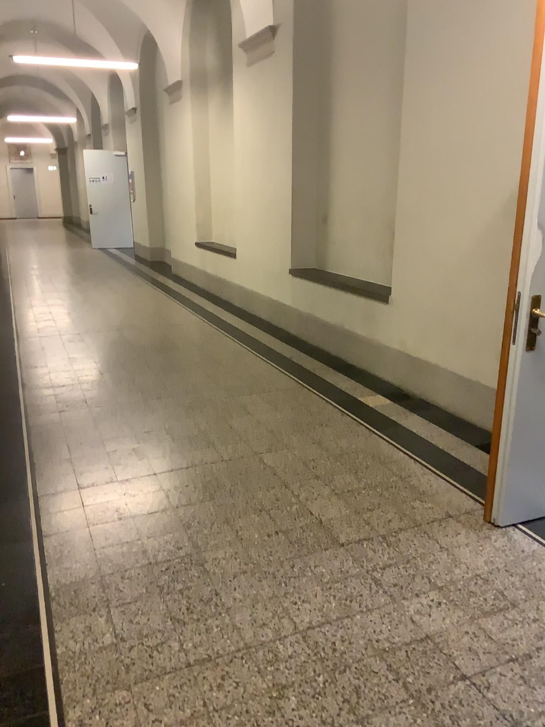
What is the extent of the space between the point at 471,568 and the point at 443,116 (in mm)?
2839

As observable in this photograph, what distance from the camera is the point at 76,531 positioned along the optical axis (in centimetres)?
272

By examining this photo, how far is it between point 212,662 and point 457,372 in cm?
274

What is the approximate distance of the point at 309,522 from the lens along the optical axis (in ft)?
9.20

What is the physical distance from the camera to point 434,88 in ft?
13.0

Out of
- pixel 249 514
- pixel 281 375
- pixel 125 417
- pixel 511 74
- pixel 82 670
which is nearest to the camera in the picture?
pixel 82 670

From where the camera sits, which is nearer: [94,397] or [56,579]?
[56,579]

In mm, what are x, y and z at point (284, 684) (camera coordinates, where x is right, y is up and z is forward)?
(39, -1034, 1894)

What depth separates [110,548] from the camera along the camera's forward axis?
8.52ft

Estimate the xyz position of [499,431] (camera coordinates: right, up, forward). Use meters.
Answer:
(1.00, -0.33, 2.64)

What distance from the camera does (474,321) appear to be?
12.8 ft

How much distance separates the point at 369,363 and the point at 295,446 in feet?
5.22

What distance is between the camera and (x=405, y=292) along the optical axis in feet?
15.0

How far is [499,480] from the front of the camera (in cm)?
270

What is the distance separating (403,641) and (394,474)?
1267mm

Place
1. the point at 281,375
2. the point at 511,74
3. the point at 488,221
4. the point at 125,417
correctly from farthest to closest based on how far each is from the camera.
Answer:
the point at 281,375, the point at 125,417, the point at 488,221, the point at 511,74

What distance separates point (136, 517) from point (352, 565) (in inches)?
40.9

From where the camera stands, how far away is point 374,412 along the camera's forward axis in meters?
4.21

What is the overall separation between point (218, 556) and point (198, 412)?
5.55ft

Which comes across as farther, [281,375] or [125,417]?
[281,375]

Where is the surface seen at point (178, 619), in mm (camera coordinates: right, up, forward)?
(-335, -954, 2182)

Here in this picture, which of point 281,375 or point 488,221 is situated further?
point 281,375

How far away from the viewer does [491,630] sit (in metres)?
2.13
